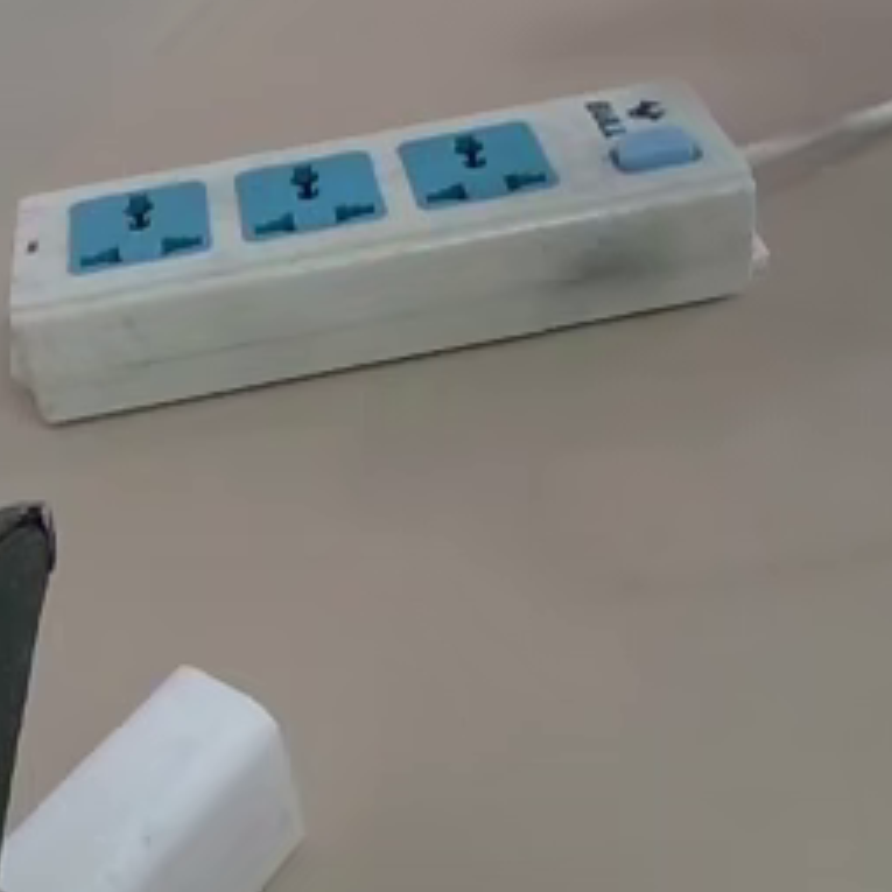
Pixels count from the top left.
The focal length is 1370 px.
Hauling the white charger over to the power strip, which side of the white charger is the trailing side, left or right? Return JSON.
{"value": "left"}

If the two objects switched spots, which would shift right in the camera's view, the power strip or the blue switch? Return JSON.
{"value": "the power strip"}

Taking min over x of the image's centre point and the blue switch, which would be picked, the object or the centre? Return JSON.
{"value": "the centre"}

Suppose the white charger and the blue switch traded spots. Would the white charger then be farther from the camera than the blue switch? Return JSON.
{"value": "yes"}

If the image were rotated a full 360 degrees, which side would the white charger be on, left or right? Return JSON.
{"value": "left"}

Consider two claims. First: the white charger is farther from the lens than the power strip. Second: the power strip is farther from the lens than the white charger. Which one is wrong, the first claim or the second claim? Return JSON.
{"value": "the first claim"}

